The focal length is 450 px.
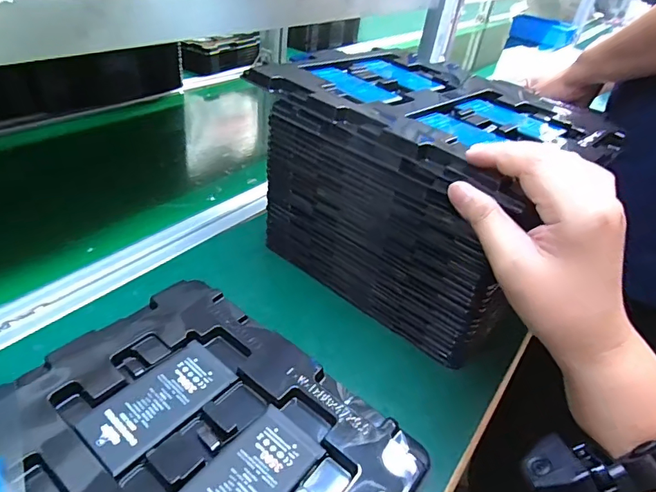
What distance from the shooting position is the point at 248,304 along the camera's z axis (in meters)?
0.399

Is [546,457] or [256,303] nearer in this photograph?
[546,457]

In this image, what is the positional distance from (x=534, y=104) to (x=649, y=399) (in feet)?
0.937

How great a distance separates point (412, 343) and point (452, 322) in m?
0.047

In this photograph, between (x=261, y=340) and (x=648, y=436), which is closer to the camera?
(x=648, y=436)

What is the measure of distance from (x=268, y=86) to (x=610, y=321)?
30.5 cm

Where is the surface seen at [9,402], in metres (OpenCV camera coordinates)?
(-0.184, 0.090, 0.258)

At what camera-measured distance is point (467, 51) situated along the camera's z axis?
194.7cm

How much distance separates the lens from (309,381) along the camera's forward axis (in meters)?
0.291

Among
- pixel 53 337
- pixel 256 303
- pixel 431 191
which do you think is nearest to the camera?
pixel 431 191

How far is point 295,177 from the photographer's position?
0.390 m

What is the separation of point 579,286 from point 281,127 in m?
0.252

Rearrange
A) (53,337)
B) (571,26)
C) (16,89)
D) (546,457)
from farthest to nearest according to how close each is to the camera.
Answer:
1. (571,26)
2. (16,89)
3. (53,337)
4. (546,457)

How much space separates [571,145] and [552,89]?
0.237 m

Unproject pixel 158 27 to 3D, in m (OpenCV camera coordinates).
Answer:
(-0.139, -0.179, 0.366)

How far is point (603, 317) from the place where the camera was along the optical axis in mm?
241

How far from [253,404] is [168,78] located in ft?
2.120

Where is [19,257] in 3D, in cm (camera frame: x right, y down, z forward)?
(-58.8, 2.1, 85.2)

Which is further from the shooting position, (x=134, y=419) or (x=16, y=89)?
(x=16, y=89)

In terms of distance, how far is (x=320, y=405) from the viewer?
0.279 metres

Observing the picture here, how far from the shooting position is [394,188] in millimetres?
322

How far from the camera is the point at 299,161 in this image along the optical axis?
0.378 meters

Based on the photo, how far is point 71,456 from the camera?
24.0cm
